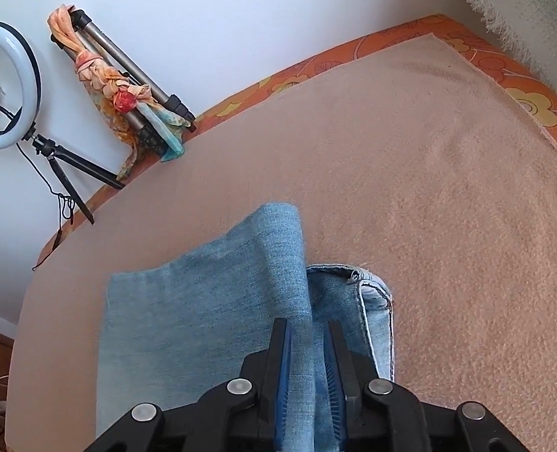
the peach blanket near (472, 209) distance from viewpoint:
18.9 centimetres
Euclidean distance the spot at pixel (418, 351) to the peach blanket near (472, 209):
10.6 centimetres
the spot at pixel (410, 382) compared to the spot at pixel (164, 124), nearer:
the spot at pixel (410, 382)
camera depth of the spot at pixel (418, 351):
16.0 centimetres
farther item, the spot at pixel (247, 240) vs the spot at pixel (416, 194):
the spot at pixel (416, 194)
